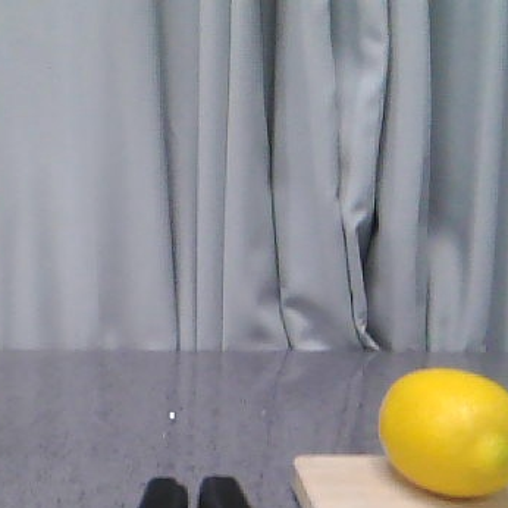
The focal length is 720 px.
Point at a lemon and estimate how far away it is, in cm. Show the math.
Location: (451, 426)
Edges: (454, 369), (454, 496)
Apparent span = 496 - 369 = 127 px
True span: about 6.7 cm
Distance from the camera = focal length * true span / apparent span = 720 * 6.7 / 127 = 38.0 cm
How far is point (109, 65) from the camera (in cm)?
69.4
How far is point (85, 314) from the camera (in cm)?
74.4
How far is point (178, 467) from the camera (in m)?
0.460
